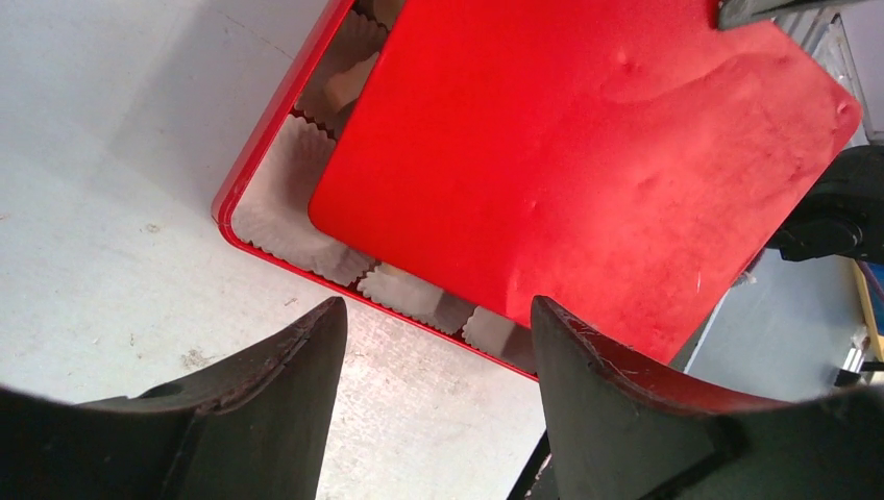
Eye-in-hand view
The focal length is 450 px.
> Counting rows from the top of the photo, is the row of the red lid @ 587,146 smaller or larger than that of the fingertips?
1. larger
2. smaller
2
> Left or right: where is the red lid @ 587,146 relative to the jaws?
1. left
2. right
2
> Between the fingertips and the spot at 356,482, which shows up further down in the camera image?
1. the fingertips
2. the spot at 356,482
2
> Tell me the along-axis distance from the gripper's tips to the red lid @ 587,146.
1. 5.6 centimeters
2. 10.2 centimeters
2
